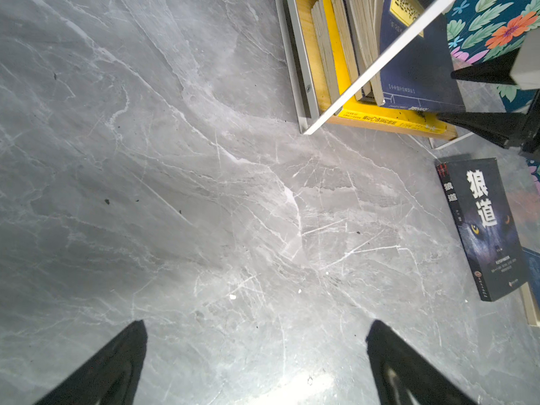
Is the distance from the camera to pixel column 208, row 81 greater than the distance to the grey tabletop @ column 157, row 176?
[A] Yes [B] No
[A] Yes
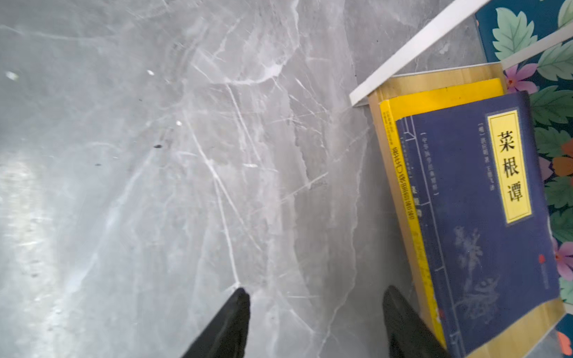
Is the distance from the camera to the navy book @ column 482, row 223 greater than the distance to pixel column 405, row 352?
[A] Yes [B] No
[A] Yes
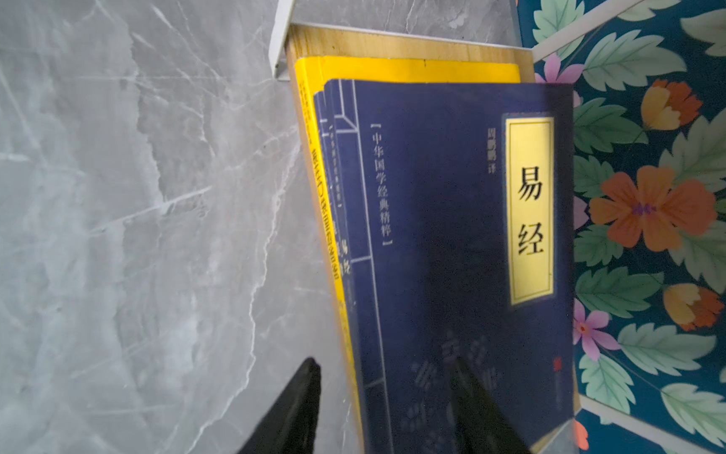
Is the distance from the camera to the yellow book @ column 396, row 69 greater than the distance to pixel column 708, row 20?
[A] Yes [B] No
[B] No
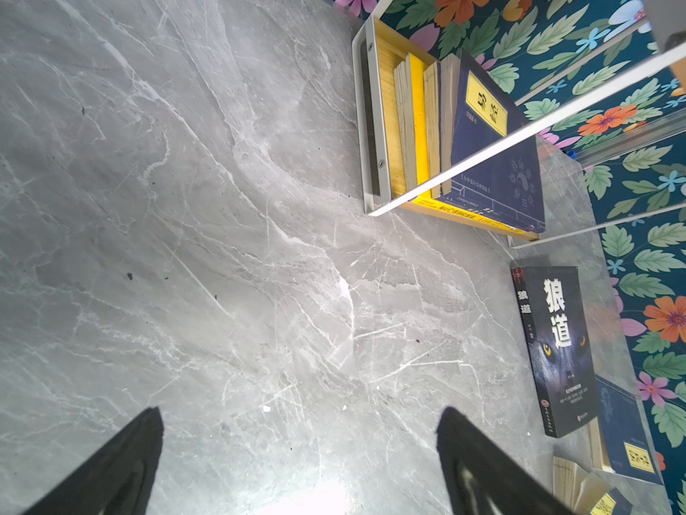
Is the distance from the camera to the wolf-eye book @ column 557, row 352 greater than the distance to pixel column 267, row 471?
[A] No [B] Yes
[B] Yes
